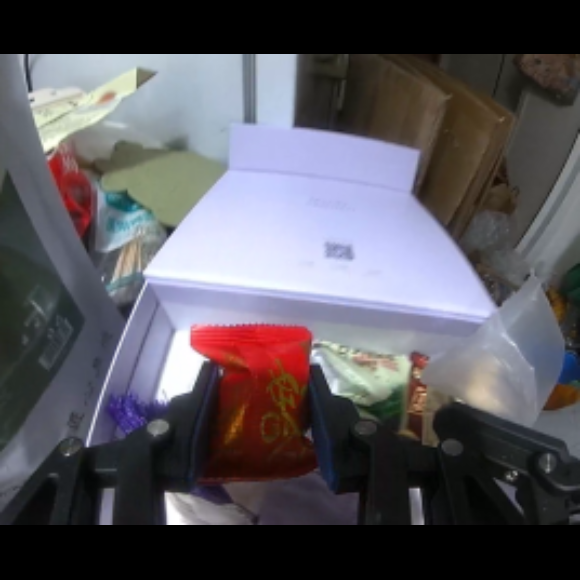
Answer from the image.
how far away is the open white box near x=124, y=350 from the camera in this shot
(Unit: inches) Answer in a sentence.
Along the camera's viewing axis, the open white box near x=124, y=350 is 5 inches out.
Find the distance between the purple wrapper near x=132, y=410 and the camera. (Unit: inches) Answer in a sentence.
Along the camera's viewing axis, the purple wrapper near x=132, y=410 is 5 inches out.
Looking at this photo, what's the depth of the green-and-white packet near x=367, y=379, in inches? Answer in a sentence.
The green-and-white packet near x=367, y=379 sits 6 inches from the camera.
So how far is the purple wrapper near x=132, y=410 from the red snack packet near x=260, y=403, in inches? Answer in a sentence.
The distance separating the purple wrapper near x=132, y=410 and the red snack packet near x=260, y=403 is roughly 3 inches.
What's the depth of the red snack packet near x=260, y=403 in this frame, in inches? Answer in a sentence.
The camera is separated from the red snack packet near x=260, y=403 by 4 inches.
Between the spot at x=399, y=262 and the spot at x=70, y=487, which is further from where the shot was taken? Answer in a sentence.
Of the spot at x=70, y=487 and the spot at x=399, y=262, the camera is farther from the spot at x=399, y=262.
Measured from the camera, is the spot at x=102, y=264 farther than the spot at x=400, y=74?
No
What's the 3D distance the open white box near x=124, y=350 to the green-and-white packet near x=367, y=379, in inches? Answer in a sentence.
The distance of the open white box near x=124, y=350 from the green-and-white packet near x=367, y=379 is about 5 inches.
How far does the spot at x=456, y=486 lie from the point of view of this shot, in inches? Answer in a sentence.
Looking through the camera, the spot at x=456, y=486 is about 2 inches away.
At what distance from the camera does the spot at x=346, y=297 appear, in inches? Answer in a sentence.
The camera sees the spot at x=346, y=297 at a depth of 6 inches.
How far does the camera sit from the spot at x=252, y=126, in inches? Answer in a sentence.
Measured from the camera, the spot at x=252, y=126 is 11 inches away.
